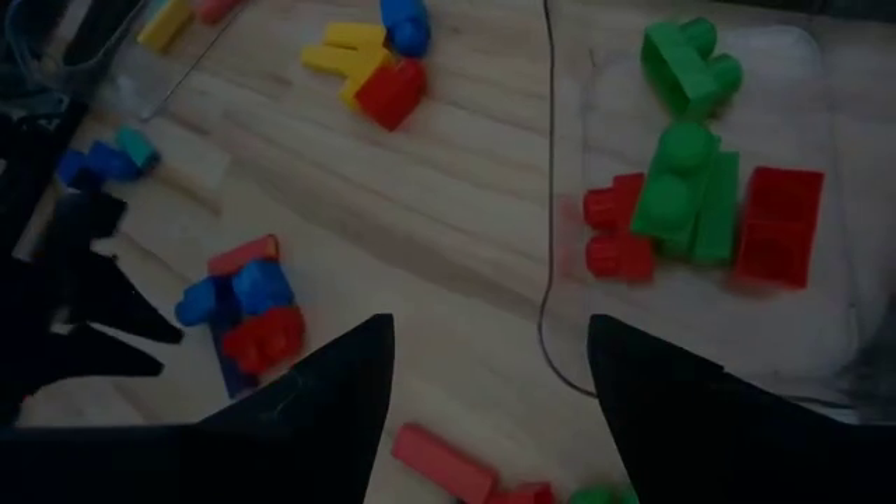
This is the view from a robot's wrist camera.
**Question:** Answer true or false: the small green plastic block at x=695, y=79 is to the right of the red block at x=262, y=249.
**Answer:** true

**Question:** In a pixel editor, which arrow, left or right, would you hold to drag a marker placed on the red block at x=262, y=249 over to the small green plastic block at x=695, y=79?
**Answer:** right

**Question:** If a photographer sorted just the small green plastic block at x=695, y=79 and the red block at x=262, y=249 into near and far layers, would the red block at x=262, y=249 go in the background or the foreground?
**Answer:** the background

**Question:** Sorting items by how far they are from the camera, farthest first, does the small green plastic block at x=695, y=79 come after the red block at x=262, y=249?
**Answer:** yes

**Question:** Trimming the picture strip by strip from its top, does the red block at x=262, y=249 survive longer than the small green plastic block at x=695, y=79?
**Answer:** yes

